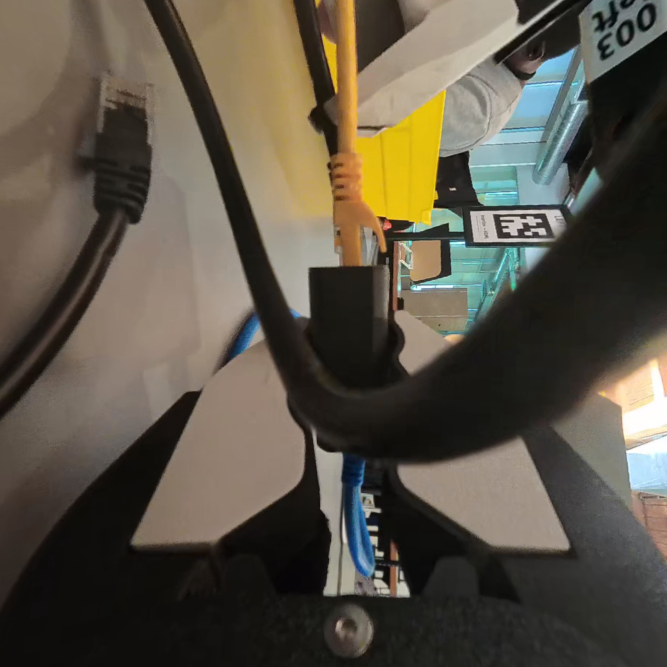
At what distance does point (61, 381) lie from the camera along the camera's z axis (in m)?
0.10

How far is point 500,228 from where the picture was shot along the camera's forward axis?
1155mm

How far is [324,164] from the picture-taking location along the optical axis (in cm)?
37.6

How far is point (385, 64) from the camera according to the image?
0.370 feet

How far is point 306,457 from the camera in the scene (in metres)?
0.08

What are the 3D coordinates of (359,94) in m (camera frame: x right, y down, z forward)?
(0.008, -0.067, 0.116)

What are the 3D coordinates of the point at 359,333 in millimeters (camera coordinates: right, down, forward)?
(8, 0, 105)

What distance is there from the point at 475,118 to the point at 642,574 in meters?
1.23

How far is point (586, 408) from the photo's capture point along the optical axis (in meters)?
0.63

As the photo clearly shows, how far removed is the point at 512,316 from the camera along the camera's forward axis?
38 mm

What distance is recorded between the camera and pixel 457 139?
1.13m

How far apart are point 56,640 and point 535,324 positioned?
0.226 feet

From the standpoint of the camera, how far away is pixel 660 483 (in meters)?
2.80

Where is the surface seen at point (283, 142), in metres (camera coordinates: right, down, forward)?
(-0.029, -0.118, 0.257)
